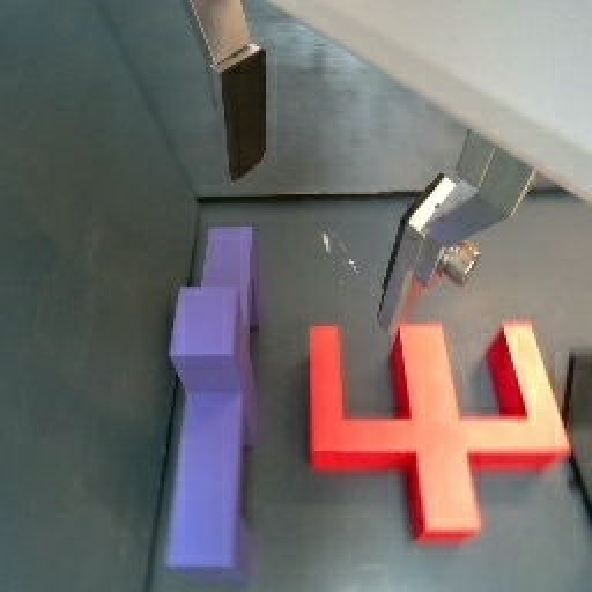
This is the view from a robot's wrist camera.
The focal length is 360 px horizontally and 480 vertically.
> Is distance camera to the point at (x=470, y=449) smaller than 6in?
no
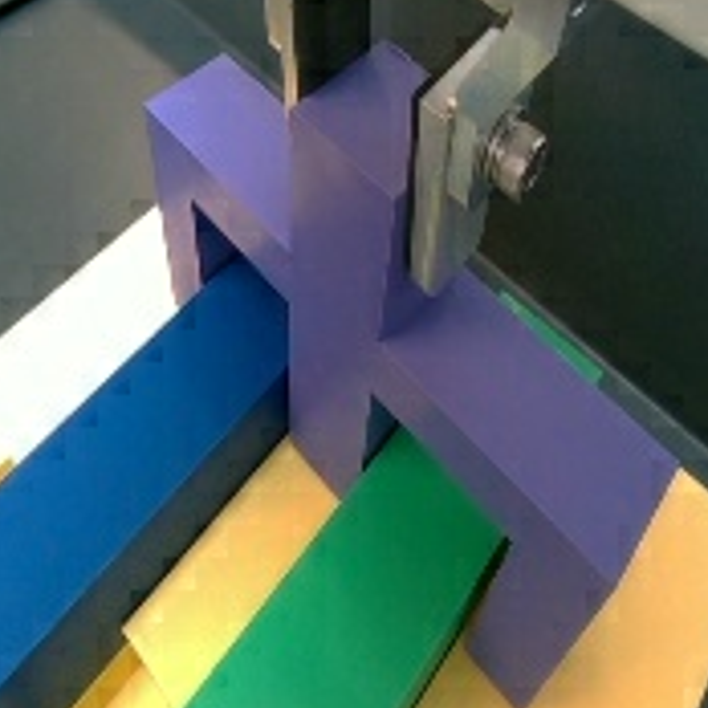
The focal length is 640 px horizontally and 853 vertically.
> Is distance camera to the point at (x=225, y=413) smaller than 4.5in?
no
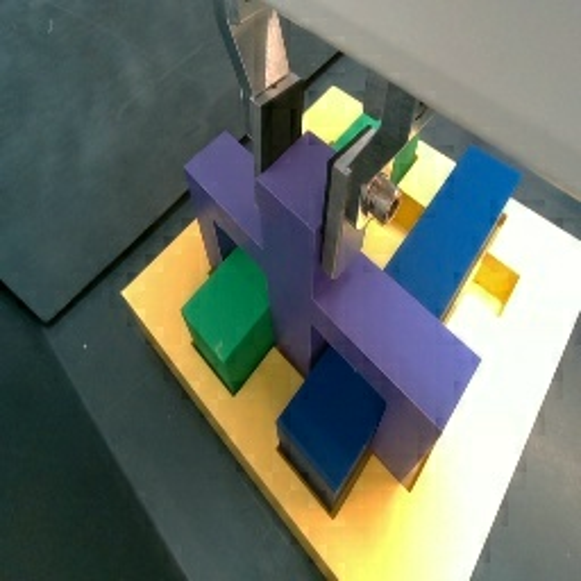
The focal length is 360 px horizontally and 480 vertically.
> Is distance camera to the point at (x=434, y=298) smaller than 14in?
yes
